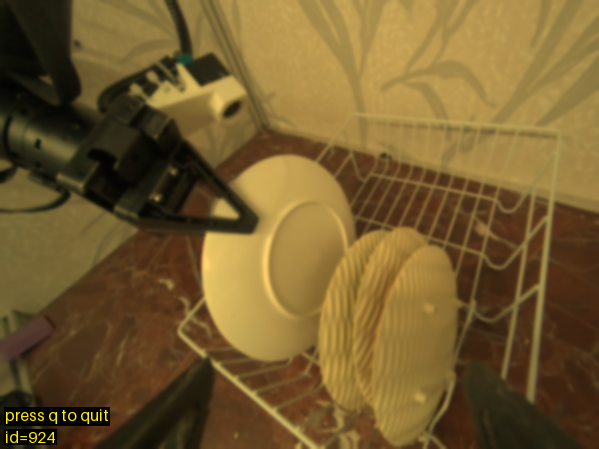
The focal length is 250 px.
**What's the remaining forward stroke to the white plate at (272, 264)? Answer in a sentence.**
The forward distance from the fingertips along the tool axis to the white plate at (272, 264) is 4.8 inches.

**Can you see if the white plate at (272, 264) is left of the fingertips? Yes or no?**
Yes.

